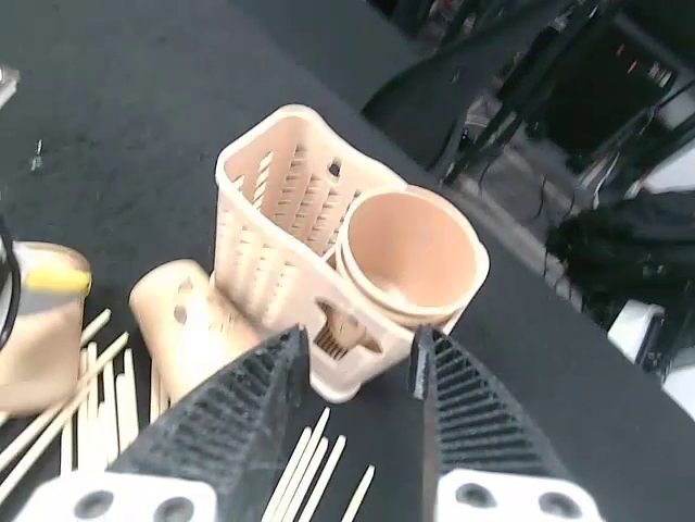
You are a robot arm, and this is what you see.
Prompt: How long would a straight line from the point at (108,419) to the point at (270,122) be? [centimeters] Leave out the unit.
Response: 22.1

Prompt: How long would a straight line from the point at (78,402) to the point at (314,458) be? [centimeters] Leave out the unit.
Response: 16.2

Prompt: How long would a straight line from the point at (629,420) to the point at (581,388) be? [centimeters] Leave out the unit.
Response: 4.9

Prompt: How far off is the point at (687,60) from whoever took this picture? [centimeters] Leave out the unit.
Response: 108.1

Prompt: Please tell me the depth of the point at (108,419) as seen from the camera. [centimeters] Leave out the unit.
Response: 32.5

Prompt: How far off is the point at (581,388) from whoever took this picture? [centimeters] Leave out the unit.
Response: 42.9

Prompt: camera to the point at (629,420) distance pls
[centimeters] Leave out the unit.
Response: 42.8

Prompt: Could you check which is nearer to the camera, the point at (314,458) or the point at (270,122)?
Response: point at (270,122)

